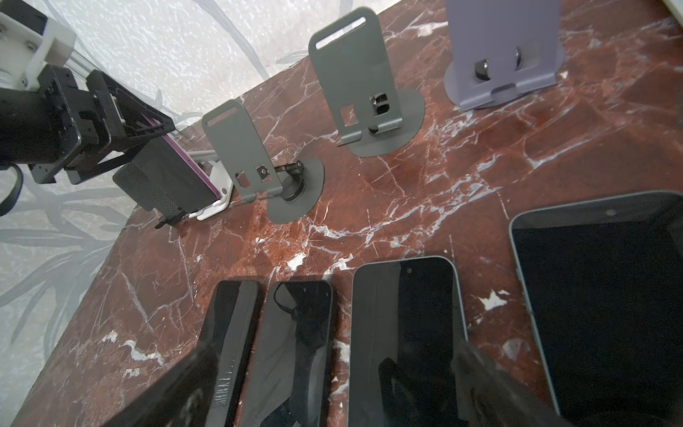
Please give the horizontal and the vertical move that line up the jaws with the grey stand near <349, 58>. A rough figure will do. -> 16 mm right and 105 mm up
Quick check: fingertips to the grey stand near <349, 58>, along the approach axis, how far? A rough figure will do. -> About 153 mm
